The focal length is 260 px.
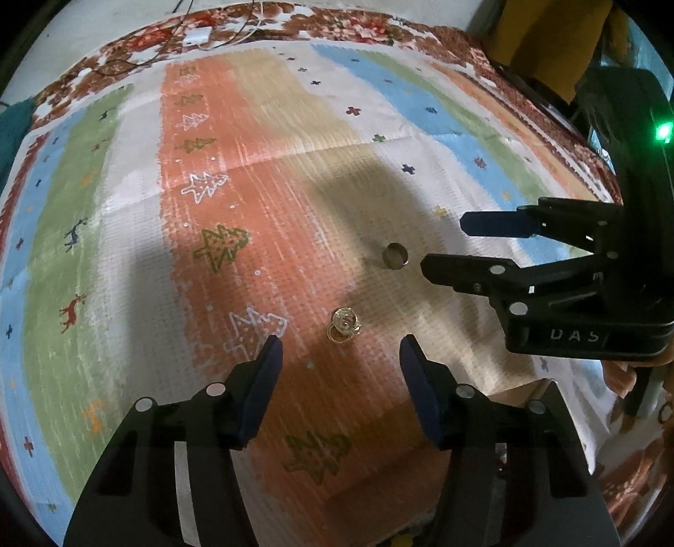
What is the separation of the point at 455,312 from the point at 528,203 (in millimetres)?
252

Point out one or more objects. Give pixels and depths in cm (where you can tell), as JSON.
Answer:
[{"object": "plain gold band ring", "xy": [395, 256]}, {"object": "striped mat", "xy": [261, 189], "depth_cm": 19.9}]

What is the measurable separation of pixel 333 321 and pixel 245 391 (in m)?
0.092

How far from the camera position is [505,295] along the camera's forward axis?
0.314 ft

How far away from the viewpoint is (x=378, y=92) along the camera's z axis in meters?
0.329

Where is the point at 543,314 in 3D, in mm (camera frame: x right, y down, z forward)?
(71, 13, 70)

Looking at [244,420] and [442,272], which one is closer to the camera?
[244,420]

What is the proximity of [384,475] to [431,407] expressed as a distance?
0.094m

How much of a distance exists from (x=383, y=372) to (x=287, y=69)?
0.461 meters

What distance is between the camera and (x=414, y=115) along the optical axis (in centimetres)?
31.2

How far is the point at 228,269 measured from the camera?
6.45 inches

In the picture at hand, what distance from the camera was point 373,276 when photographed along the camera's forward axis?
0.185 metres

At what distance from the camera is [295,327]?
0.157 m

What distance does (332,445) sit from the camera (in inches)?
5.04

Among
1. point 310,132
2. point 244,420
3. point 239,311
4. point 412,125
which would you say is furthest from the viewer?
point 412,125

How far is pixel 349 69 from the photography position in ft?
1.196

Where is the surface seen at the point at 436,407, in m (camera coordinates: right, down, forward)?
(0.030, 0.040, 0.070)
